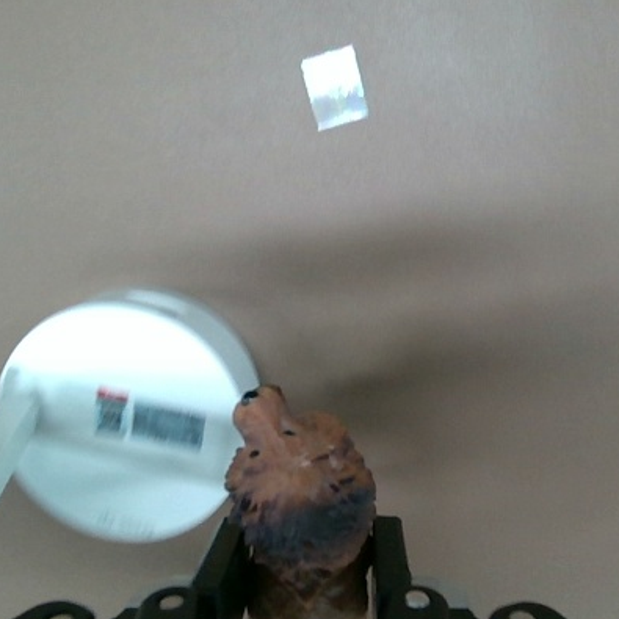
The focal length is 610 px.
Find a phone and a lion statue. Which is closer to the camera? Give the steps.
Phone: at (334, 88), depth ≈ 26.8 cm
Lion statue: at (300, 489), depth ≈ 14.6 cm
Comparison: 14.6 < 26.8
Answer: lion statue
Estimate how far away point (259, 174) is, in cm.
28.0
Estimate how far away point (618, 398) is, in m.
0.302
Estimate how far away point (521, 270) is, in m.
0.287
